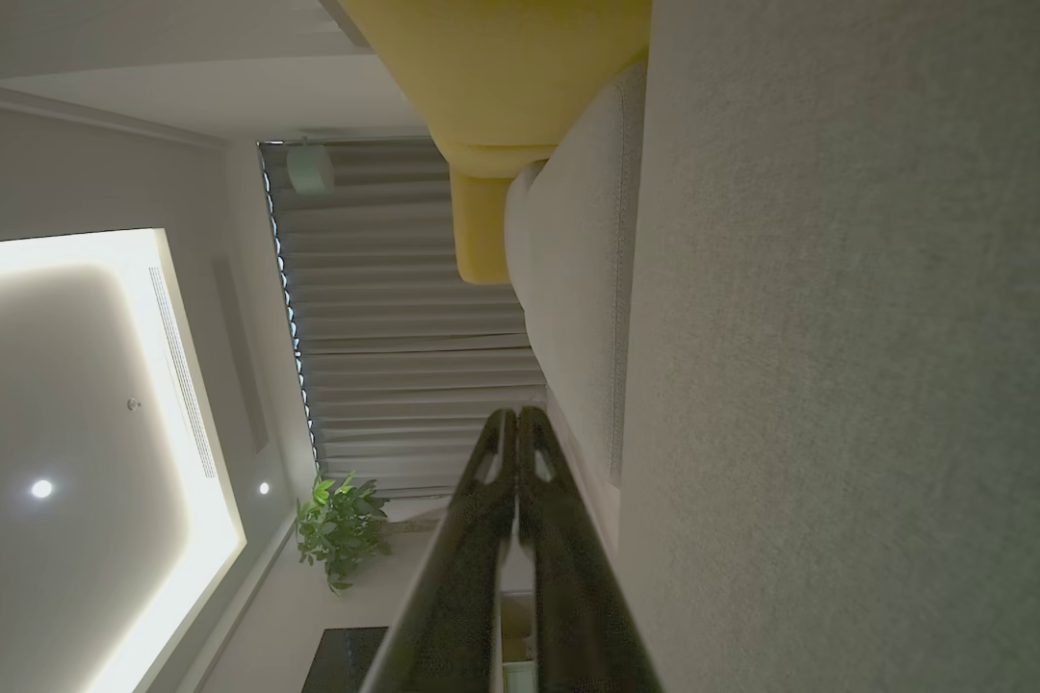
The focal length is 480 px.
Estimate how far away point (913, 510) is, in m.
0.125
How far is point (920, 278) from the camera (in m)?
0.121
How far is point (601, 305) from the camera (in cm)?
61.0
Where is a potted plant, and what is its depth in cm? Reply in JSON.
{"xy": [339, 526], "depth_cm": 335.0}
